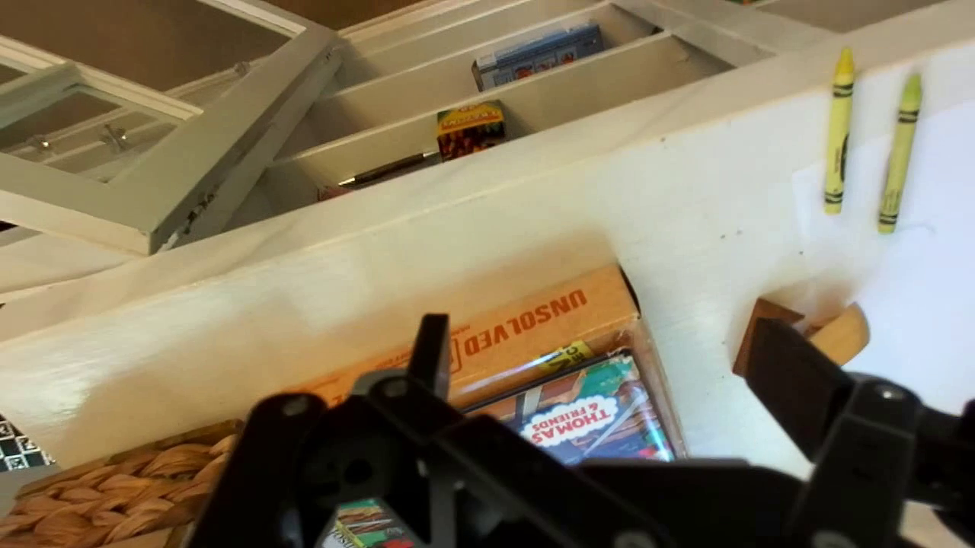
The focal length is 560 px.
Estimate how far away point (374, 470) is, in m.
0.12
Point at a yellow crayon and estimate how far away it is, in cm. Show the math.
Pixel: (909, 111)
Opposite edges: (884, 233), (916, 75)
Span in the image = sqrt((916 - 884)^2 + (233 - 75)^2) = 161 px
Actual span: about 8.9 cm
Distance = focal length * actual span / span in the image = 560 * 8.9 / 161 = 31.0 cm
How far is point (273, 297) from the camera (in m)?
0.32
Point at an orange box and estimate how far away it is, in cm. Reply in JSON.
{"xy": [573, 322], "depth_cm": 29.8}
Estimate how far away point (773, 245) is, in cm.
33.1
